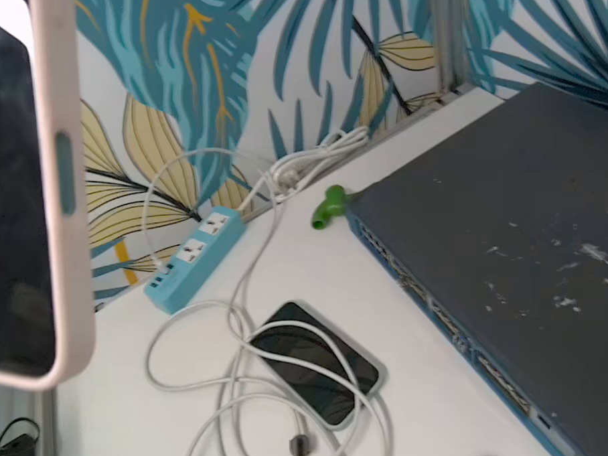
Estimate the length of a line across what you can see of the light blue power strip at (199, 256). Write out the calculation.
Real size ≈ 16.0 cm
Opposite edges: (156, 305), (238, 214)
Size in pixels = √((238 − 156)² + (305 − 214)²) = 122 px
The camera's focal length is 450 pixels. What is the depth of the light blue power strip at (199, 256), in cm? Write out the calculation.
Distance = focal length × real size ÷ size in pixels = 450 × 16.0 ÷ 122 = 59.0 cm
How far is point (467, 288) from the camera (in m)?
0.423
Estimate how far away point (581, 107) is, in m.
0.515
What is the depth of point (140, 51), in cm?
54.4
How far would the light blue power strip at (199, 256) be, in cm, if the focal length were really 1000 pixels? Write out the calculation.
Distance = focal length × real size ÷ size in pixels = 1000 × 16.0 ÷ 122 = 131.1 cm
